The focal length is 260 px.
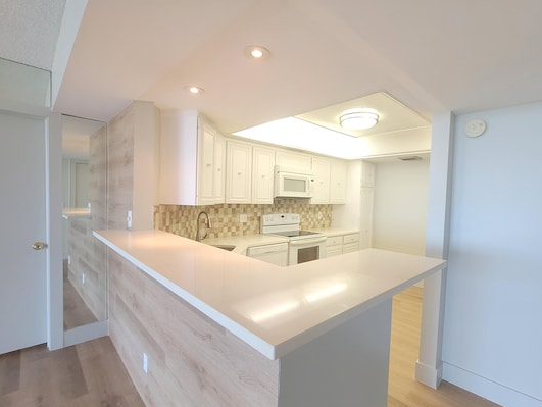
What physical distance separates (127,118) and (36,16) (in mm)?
776

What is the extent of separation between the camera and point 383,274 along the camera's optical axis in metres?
1.15

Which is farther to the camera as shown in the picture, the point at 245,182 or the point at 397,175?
the point at 397,175

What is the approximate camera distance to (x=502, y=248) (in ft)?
5.94

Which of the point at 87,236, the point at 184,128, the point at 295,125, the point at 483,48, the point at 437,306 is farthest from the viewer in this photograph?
the point at 295,125

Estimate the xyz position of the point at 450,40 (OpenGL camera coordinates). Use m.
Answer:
(0.78, 0.70, -1.12)

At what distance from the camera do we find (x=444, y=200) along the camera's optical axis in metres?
1.99

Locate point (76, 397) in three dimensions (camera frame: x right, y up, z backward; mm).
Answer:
(-1361, -1367, -1885)

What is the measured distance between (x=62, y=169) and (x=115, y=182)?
1.54ft

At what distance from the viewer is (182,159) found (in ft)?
8.04

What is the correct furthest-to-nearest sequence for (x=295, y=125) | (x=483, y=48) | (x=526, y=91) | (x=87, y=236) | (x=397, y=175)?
(x=397, y=175), (x=295, y=125), (x=87, y=236), (x=526, y=91), (x=483, y=48)

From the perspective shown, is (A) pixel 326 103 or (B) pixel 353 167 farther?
(B) pixel 353 167

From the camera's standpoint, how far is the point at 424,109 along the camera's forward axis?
6.68ft

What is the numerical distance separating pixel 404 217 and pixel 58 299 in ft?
16.2

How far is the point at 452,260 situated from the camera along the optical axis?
6.72ft

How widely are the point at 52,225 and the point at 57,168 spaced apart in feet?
1.70

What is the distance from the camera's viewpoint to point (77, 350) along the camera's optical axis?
2.46 m

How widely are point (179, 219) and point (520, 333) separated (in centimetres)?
316

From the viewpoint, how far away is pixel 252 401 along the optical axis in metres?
0.88

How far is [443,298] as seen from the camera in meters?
2.03

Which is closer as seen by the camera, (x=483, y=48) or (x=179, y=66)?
(x=483, y=48)

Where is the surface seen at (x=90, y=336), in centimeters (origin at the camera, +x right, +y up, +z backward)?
(-176, -131, -265)

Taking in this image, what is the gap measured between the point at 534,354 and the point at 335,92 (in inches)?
89.1
